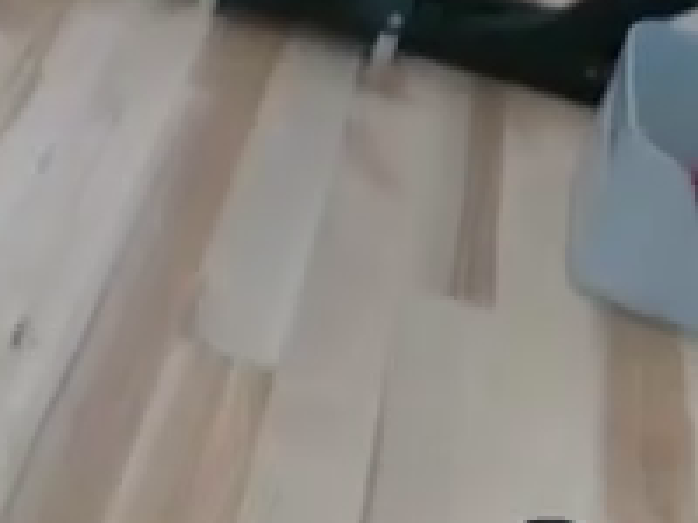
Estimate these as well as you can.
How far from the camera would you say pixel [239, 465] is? 0.431 meters
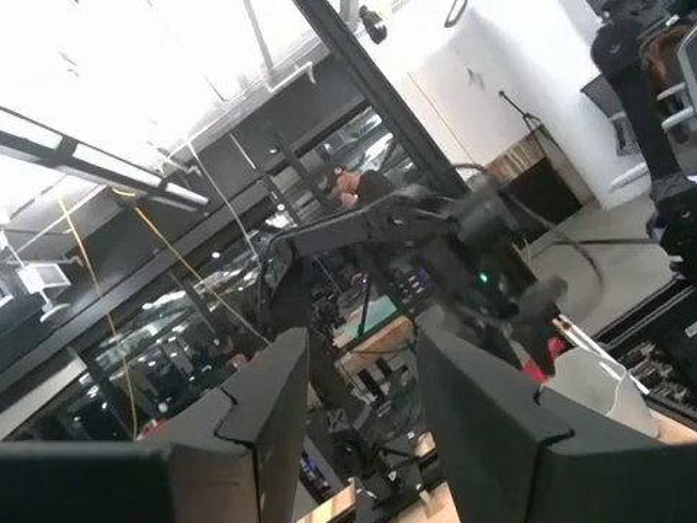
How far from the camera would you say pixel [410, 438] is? 0.900 meters
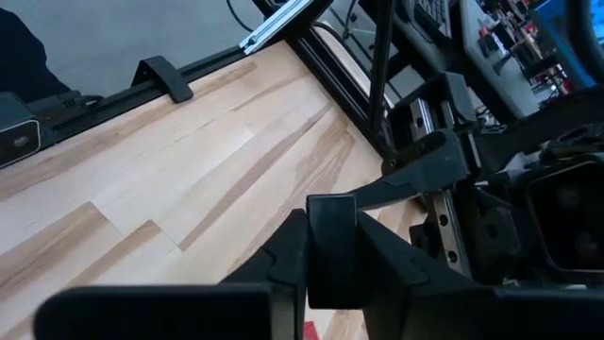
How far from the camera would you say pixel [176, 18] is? 1.541 meters
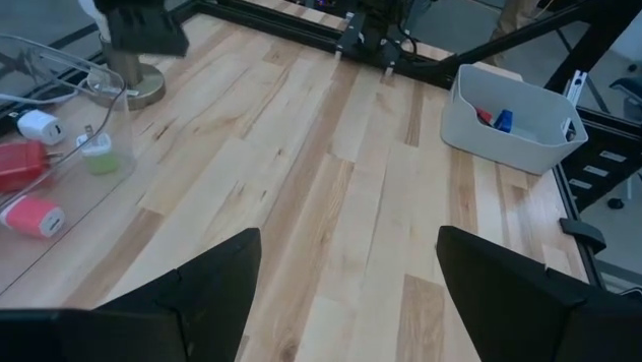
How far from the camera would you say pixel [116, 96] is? 0.454 meters
